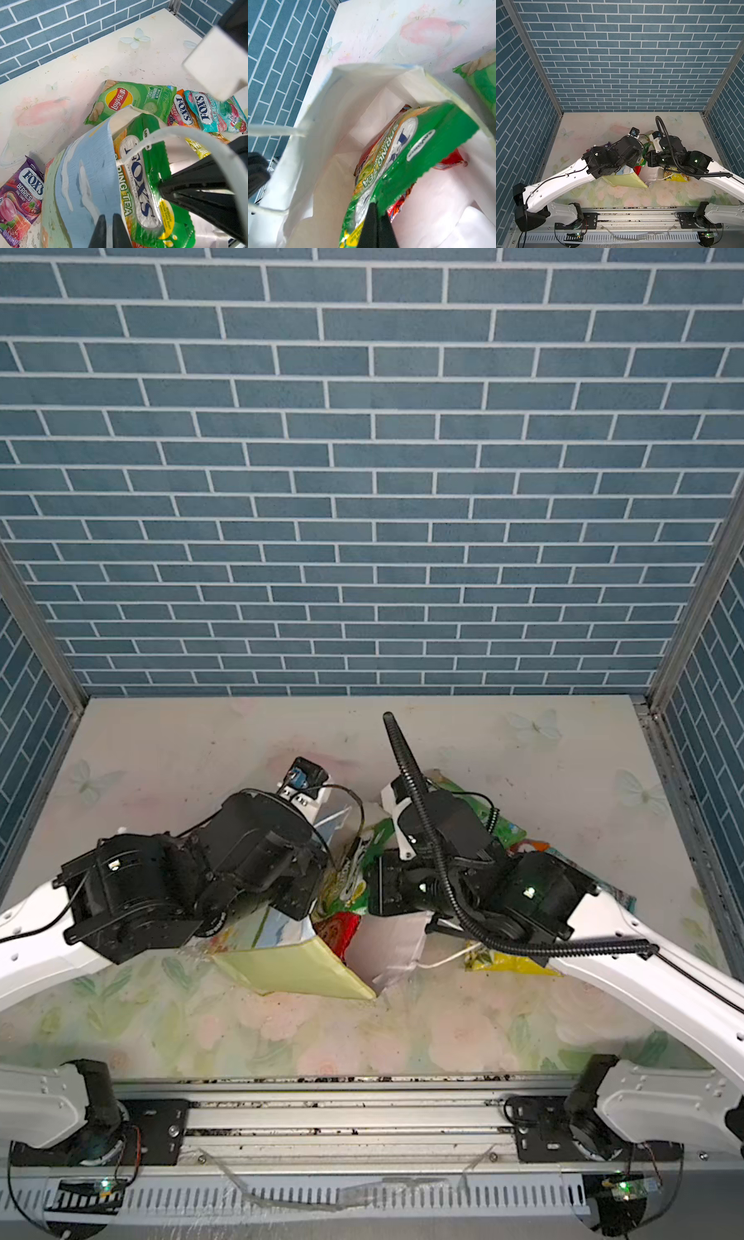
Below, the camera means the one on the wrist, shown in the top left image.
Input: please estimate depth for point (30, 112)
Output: Approximately 17 inches
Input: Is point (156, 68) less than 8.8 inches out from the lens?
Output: No
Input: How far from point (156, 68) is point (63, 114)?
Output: Approximately 14 inches
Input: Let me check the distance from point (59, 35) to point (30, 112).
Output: Approximately 11 inches
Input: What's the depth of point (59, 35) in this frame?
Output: Approximately 21 inches
